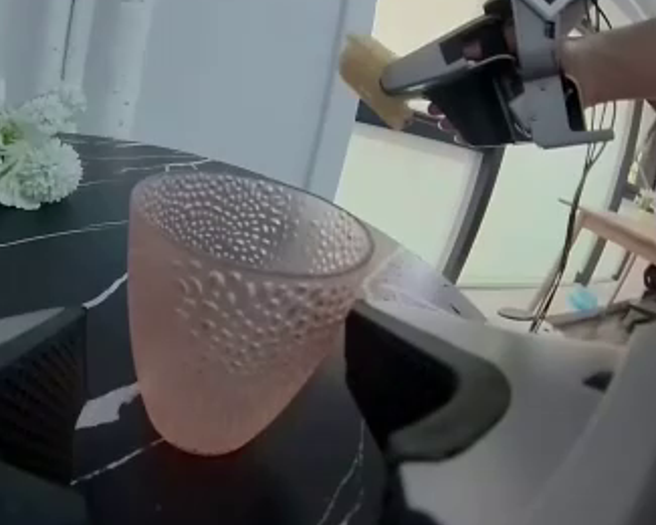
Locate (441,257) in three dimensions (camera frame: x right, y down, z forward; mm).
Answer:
(614, -10, 1773)

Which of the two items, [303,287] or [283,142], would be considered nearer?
[303,287]

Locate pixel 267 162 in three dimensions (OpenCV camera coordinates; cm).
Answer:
(-17.3, -29.7, 88.0)

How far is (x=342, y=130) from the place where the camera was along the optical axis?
90.6 centimetres

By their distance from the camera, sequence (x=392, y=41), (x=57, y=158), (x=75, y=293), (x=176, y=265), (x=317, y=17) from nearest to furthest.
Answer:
1. (x=176, y=265)
2. (x=75, y=293)
3. (x=57, y=158)
4. (x=317, y=17)
5. (x=392, y=41)

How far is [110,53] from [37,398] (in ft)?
2.29

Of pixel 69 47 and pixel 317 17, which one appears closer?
pixel 69 47

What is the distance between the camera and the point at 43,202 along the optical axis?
19.8 centimetres

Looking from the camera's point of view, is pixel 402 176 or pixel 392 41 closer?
pixel 392 41

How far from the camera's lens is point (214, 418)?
0.09 meters

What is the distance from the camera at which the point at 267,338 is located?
0.08 m

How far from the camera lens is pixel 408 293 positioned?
0.29 m

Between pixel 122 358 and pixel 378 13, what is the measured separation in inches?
57.44

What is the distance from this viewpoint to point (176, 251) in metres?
0.06

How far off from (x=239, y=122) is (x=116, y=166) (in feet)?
1.72

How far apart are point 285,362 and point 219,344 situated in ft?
0.08

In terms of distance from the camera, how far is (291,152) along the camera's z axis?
2.923 ft

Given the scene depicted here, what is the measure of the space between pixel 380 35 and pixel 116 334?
142.8 centimetres

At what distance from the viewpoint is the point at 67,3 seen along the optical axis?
0.32m

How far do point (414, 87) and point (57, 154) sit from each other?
327mm

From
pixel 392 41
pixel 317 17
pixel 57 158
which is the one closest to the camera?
pixel 57 158

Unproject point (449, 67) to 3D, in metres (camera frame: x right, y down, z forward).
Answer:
(0.102, -0.137, 0.208)

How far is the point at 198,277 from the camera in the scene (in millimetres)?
64
